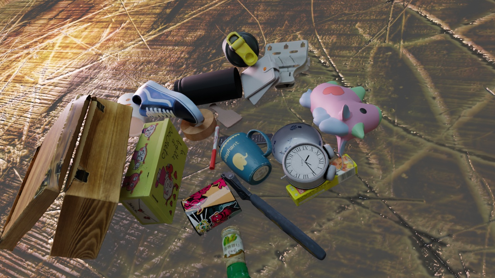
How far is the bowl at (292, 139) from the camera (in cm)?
78.7
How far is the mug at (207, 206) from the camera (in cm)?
74.6
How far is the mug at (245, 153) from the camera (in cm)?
78.2
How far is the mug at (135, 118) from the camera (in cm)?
101.6
